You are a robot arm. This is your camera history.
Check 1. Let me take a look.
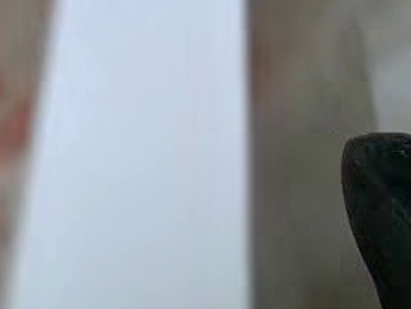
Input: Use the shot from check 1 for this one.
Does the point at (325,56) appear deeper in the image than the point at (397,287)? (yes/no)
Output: Yes
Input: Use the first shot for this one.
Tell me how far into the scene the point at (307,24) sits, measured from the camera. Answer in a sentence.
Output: Measured from the camera, the point at (307,24) is 171 millimeters away.
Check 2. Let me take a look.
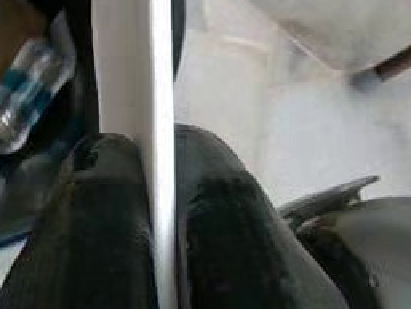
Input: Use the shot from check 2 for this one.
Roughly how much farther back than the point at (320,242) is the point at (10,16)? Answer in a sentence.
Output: Seen from the camera, the point at (10,16) lies further off than the point at (320,242) by about 210 millimeters.
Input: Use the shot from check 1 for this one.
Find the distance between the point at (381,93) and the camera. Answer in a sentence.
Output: The point at (381,93) sits 149 millimeters from the camera.
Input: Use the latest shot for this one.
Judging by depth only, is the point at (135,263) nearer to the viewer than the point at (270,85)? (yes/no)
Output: Yes
